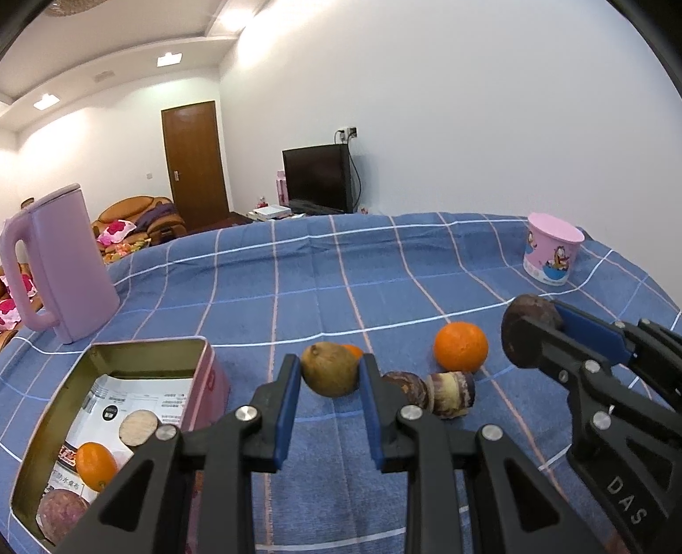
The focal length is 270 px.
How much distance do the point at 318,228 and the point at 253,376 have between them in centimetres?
24.1

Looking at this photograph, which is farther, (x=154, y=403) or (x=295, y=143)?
(x=295, y=143)

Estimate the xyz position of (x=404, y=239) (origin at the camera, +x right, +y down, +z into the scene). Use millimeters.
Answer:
(93, -56, 385)

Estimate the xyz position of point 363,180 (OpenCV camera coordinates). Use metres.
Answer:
(0.148, -0.609, 1.629)

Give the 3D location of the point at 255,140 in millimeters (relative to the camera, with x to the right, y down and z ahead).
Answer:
(-968, -1594, 2718)

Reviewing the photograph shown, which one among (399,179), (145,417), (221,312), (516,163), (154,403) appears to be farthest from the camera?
(399,179)

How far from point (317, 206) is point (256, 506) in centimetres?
187.3

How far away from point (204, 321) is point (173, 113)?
172.34 inches

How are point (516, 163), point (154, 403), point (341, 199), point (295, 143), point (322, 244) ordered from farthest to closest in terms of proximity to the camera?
point (295, 143) → point (341, 199) → point (516, 163) → point (322, 244) → point (154, 403)

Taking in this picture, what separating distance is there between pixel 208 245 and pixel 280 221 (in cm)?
11.7

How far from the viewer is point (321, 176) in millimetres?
1714

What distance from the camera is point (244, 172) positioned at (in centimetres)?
326.2

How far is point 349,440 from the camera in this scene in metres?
0.15

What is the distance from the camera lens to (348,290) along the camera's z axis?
0.33 metres

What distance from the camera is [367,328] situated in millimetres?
261

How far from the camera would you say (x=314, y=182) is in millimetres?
1793

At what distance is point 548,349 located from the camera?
8.3 centimetres

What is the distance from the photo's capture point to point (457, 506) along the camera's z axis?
0.129 feet

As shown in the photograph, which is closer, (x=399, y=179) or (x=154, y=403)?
(x=154, y=403)

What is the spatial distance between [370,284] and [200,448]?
0.29 m

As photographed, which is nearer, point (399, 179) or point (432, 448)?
point (432, 448)

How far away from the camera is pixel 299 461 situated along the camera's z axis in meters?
0.14

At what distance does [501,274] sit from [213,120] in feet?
14.87
